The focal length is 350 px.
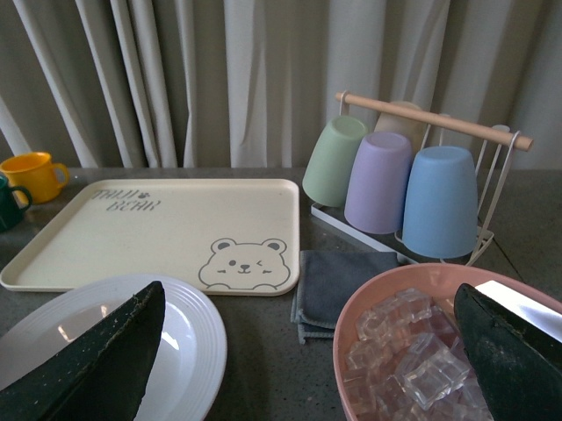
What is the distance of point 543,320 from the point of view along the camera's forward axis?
0.26 metres

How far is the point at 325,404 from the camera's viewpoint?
299mm

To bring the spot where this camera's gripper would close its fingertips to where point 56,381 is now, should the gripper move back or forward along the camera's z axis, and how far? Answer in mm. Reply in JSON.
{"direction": "back", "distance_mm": 38}

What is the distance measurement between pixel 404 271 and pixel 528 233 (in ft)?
1.05

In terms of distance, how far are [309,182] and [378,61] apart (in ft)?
0.78

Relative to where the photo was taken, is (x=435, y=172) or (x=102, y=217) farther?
(x=102, y=217)

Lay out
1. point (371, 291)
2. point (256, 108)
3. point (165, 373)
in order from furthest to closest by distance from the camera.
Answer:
point (256, 108) → point (165, 373) → point (371, 291)

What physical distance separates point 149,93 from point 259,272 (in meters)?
0.39

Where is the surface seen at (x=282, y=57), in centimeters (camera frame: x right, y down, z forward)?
(0.2, -25.4, 56.1)

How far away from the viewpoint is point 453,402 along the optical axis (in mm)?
242

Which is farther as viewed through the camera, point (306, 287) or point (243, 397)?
point (306, 287)

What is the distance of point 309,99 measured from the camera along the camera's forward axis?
2.029ft

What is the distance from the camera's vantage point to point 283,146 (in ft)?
2.15

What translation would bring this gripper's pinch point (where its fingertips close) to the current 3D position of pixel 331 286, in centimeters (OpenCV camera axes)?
(5.0, 6.0, 30.2)

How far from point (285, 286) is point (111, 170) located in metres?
0.48

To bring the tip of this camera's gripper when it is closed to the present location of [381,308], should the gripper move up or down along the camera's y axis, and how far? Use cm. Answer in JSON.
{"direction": "down", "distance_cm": 5.6}

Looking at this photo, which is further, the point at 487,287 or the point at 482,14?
the point at 482,14

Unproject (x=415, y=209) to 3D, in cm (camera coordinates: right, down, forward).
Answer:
(14.2, -0.6, 36.8)

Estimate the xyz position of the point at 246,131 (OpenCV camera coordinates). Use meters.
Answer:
(-0.062, -0.148, 0.619)

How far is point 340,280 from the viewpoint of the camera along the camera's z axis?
40.8cm

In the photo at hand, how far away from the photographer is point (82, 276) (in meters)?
0.44

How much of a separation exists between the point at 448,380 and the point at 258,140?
0.49 meters

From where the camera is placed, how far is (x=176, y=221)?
54.2 cm

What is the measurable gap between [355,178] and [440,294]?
0.518ft

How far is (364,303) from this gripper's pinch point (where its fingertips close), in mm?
203

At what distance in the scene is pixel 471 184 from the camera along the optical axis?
1.122 feet

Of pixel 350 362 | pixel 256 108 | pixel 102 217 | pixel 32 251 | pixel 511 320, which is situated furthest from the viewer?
pixel 256 108
